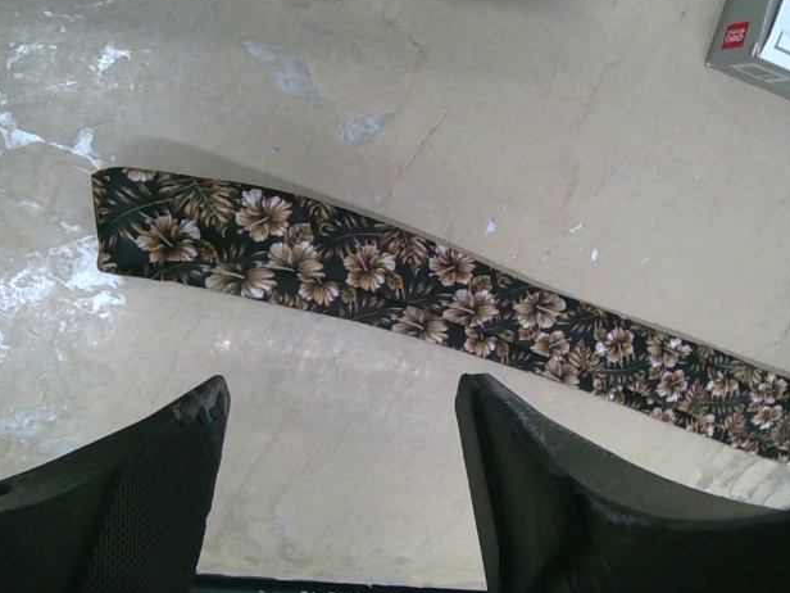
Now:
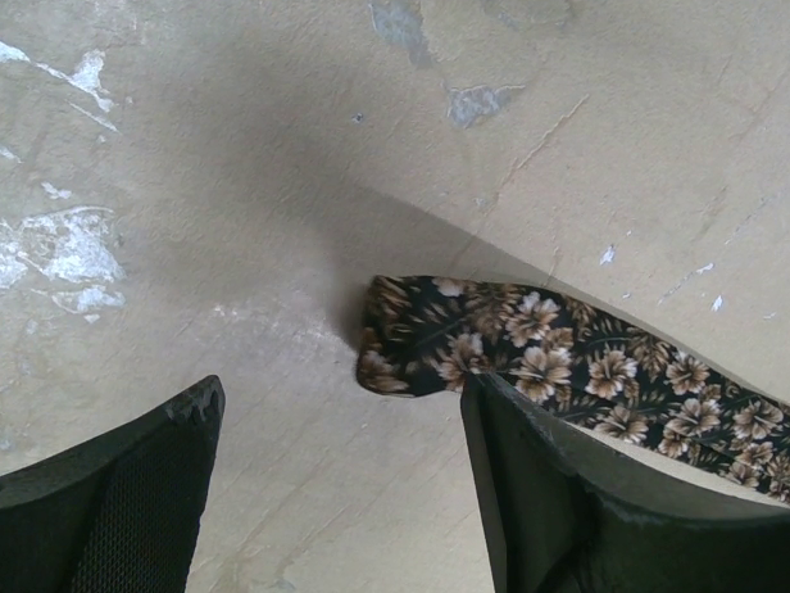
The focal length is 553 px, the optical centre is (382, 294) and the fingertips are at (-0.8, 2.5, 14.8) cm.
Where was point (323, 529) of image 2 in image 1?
[302, 469]
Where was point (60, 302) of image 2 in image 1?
[80, 306]
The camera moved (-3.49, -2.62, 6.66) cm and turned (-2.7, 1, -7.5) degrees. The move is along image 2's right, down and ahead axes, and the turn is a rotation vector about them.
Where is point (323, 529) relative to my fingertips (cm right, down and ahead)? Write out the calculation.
Match in image 1: (302, 469)
Lens distortion: small
Corrected for the turn = (302, 469) rotated by (2.7, -1, 7.5) degrees = (273, 429)
Shift in y = 429 - 529 = -100 px
Pixels from centre = 429 - 294 = 135 px
Depth = (focal length * move down - pixels from centre * move ahead) / shift = (553 * (-2.62) - 135 * 6.66) / (-100) = (-1448.86 - 899.1) / (-100) = -2347.96 / (-100) = 23.5 cm
Right of the camera = (x - centre x) * depth / focal length = (323 - 382) * 23.5 / 553 = -2.5 cm
Down from the camera = (y - centre y) * depth / focal length = (529 - 294) * 23.5 / 553 = 10.0 cm
Offset = (right, down, depth) - fingertips = (-2.5, 10.0, 23.5) - (-0.8, 2.5, 14.8) = (-1.7, 7.5, 8.7) cm
Between the fingers? no
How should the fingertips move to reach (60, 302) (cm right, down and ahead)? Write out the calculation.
Match in image 1: (80, 306)
Lens distortion: small
Corrected for the turn = (80, 306) rotated by (2.7, -1, 7.5) degrees = (70, 239)
Shift in y = 239 - 302 = -63 px
Pixels from centre = 239 - 294 = -55 px
Depth = (focal length * move down - pixels from centre * move ahead) / shift = (553 * (-2.62) - (-55) * 6.66) / (-63) = (-1448.86 - (-366.3)) / (-63) = -1082.56 / (-63) = 17.2 cm
Right of the camera ~ -10.2 cm
Down from the camera ~ 0.3 cm
Offset = (right, down, depth) - fingertips = (-10.2, 0.3, 17.2) - (-0.8, 2.5, 14.8) = (-9.4, -2.2, 2.4) cm
Between the fingers? no
